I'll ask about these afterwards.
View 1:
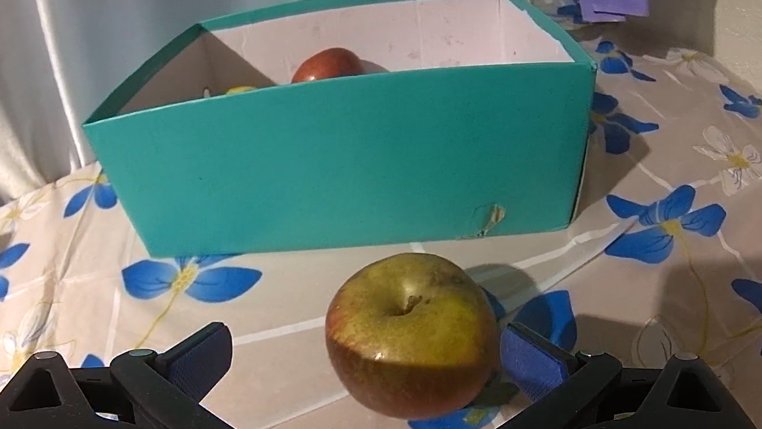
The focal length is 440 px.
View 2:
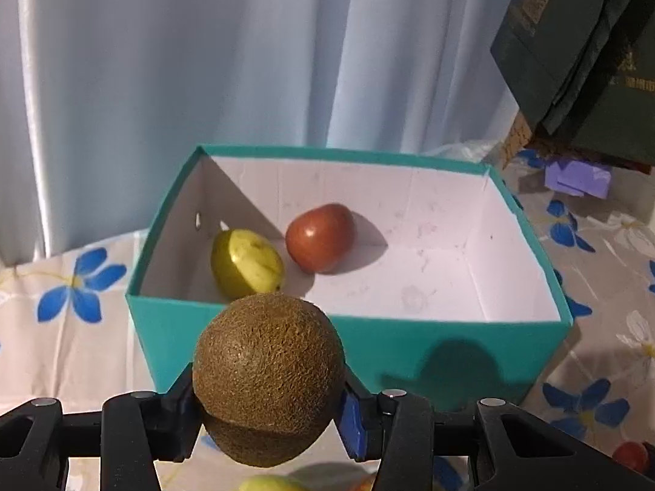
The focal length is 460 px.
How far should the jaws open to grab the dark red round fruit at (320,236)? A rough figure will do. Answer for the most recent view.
Probably around 66 millimeters.
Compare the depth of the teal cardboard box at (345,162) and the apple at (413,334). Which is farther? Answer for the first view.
The teal cardboard box is the farther one.
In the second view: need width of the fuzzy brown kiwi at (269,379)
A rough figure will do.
Just about 40 millimeters.
